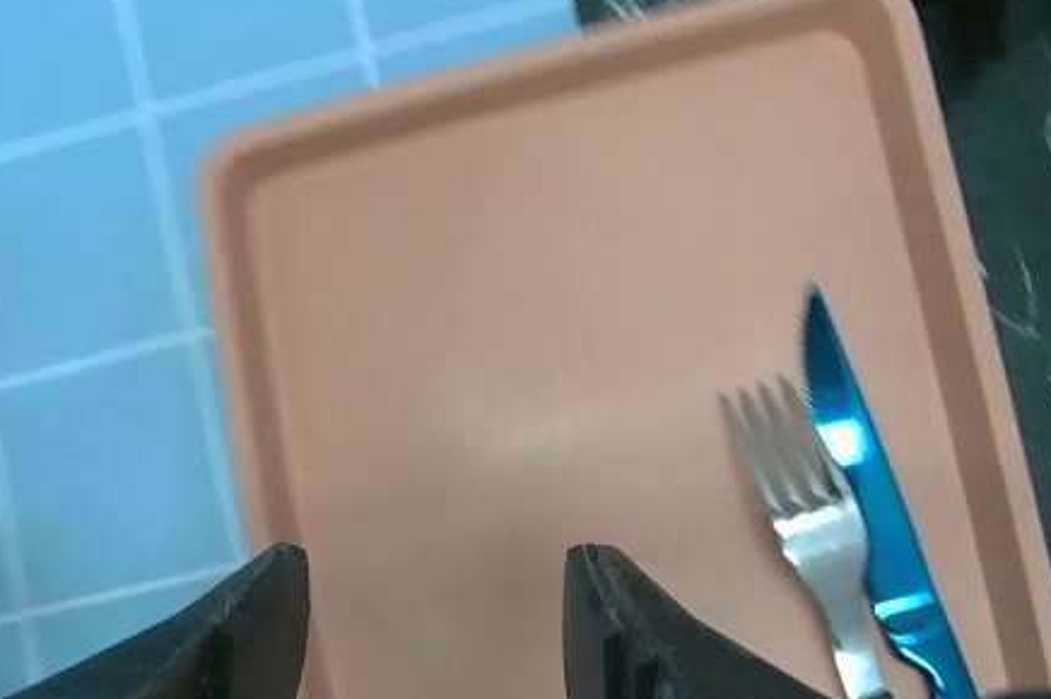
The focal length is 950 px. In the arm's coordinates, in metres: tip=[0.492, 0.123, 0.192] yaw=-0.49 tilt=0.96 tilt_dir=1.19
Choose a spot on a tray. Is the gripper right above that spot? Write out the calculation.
Tray: pixel (497, 278)
Where the gripper would land: (521, 541)
Offset right in the picture ~ -0.008 m
Offset up in the picture ~ 0.090 m
Picture right, in the arm's axes = (cos(yaw), sin(yaw)) = (cos(-0.49), sin(-0.49)) = (0.882, -0.471)
Picture up, in the arm's axes = (-sin(yaw), cos(yaw)) = (0.471, 0.882)
Move = offset right * picture right + offset up * picture up = -0.008 * (0.882, -0.471) + 0.090 * (0.471, 0.882) = (0.035, 0.083) m
Target = tip + move = (0.492, 0.123) + (0.035, 0.083) = (0.527, 0.206) m
Length of the move = sqrt(0.035**2 + 0.083**2) = 0.090 m
Lined up (within 0.02 m)? 0.090 >= 0.02, so no
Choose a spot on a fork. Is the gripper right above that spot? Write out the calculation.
Fork: pixel (813, 512)
Where the gripper would land: (521, 541)
Offset right in the picture ~ 0.089 m
Offset up in the picture ~ 0.010 m
Picture right, in the arm's axes = (cos(yaw), sin(yaw)) = (cos(-0.49), sin(-0.49)) = (0.882, -0.471)
Picture up, in the arm's axes = (-sin(yaw), cos(yaw)) = (0.471, 0.882)
Move = offset right * picture right + offset up * picture up = 0.089 * (0.882, -0.471) + 0.010 * (0.471, 0.882) = (0.083, -0.033) m
Target = tip + move = (0.492, 0.123) + (0.083, -0.033) = (0.575, 0.090) m
Length of the move = sqrt(0.083**2 + (-0.033)**2) = 0.089 m
Lined up (within 0.02 m)? 0.089 >= 0.02, so no
